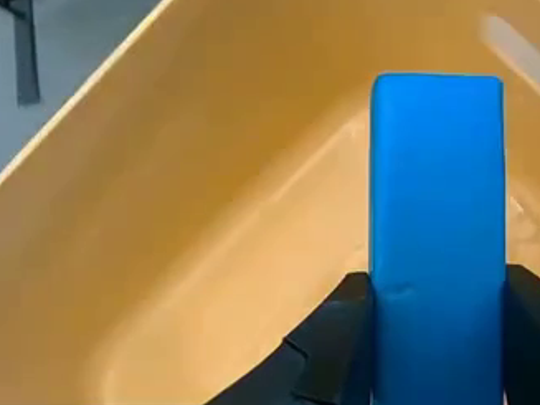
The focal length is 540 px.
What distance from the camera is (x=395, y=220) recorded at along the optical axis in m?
0.092

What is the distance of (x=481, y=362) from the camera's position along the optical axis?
0.086m

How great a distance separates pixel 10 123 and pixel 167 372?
1.203 meters

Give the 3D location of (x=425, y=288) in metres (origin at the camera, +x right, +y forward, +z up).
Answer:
(0.027, 0.089, -0.015)

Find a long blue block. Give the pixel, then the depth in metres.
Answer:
[440, 260], 0.089 metres

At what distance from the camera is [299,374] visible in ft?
0.216

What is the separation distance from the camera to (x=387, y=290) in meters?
0.090

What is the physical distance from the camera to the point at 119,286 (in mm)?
259

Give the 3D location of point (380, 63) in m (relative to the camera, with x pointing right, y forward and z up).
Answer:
(0.048, 0.227, 0.060)

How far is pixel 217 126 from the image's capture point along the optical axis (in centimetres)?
21.2

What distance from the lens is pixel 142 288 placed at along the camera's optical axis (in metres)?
0.271

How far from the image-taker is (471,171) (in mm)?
90

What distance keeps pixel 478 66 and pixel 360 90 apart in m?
0.065

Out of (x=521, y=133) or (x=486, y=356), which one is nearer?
(x=486, y=356)

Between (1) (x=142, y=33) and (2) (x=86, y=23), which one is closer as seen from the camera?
(1) (x=142, y=33)

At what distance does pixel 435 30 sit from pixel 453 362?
137 mm

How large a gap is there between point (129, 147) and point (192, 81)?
3.1cm

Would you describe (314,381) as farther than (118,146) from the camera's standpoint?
No
